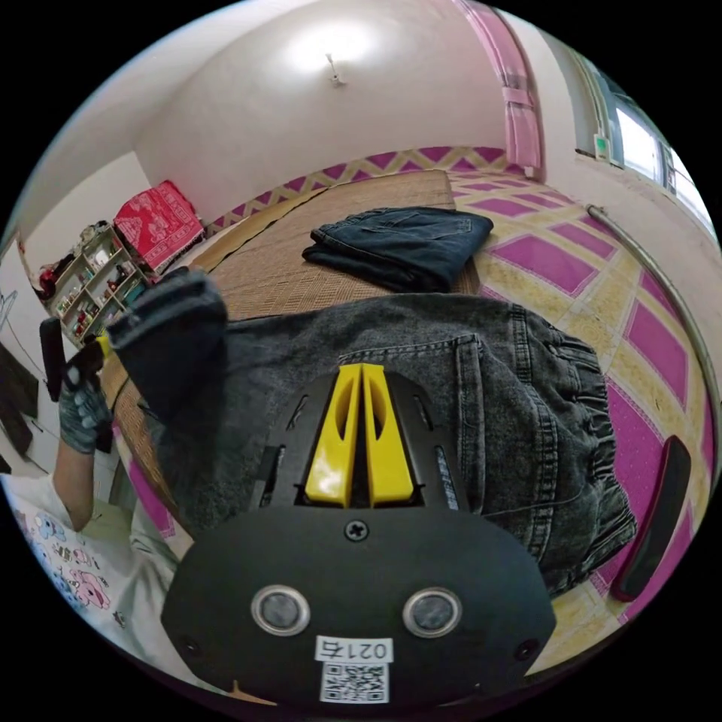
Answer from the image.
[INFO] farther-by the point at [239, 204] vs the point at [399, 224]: 1.32 meters
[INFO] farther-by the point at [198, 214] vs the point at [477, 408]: 1.67 meters
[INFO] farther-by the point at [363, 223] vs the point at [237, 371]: 0.15 meters
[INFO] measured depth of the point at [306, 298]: 0.39 meters
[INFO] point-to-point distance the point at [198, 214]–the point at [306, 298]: 3.10 meters
